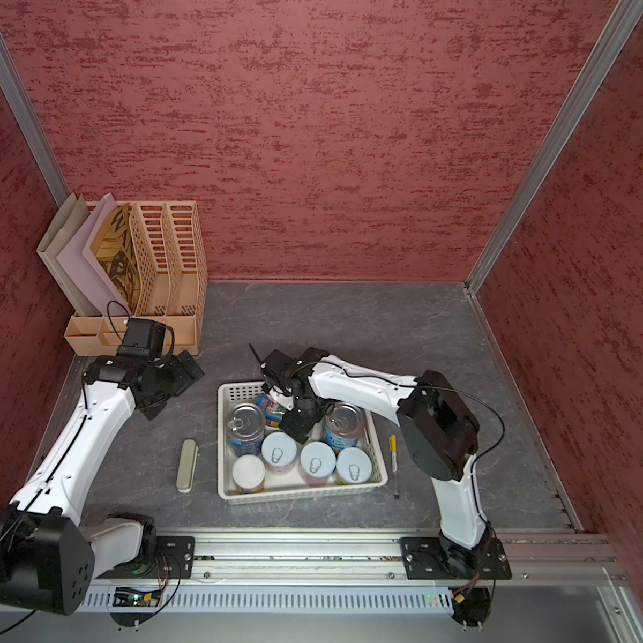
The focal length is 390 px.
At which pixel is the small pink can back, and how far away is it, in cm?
(317, 459), 81.9 cm
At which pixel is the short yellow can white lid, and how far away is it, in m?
(248, 472), 0.790 m
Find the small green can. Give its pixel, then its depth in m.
(354, 467), 0.811 m
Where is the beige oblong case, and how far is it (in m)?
(187, 469), 0.830 m
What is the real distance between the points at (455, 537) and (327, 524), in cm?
25.3
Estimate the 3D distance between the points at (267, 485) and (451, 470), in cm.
44.2
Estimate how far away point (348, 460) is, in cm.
82.1
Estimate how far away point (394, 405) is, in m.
0.537
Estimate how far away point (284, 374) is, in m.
0.700
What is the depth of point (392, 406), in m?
0.539
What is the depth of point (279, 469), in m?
0.824
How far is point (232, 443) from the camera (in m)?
0.815
